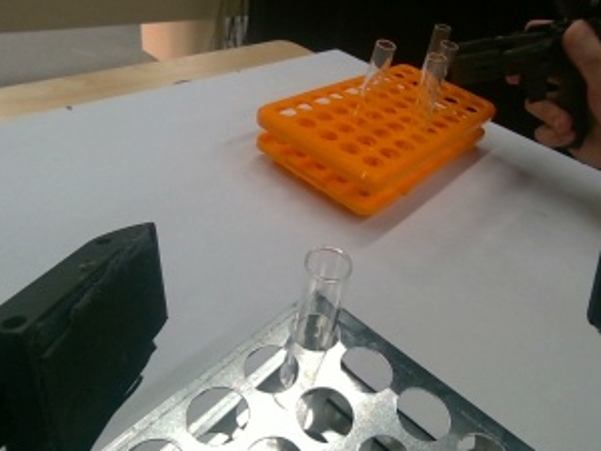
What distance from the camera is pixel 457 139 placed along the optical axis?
39.9 centimetres

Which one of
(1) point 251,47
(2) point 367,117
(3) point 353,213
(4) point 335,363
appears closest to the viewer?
(4) point 335,363

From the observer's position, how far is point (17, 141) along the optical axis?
351 mm

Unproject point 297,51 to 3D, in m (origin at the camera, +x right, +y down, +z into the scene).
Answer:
(-0.004, -0.270, 0.679)

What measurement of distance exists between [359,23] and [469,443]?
137.1cm

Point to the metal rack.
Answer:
[337, 411]

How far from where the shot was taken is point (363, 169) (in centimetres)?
30.8

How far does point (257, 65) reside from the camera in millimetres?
604

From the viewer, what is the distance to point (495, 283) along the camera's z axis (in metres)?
0.309

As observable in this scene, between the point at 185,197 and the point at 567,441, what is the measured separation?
28.8cm

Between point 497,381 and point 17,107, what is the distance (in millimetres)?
463

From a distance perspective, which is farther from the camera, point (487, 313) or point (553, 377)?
point (487, 313)

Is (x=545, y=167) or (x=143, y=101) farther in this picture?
(x=545, y=167)

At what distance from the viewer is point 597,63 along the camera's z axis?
0.333 metres

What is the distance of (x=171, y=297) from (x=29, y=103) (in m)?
0.298

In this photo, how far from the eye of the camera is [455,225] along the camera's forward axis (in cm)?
35.7

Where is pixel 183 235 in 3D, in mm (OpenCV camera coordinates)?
(-78, 7, 299)

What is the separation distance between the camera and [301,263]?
0.295 metres
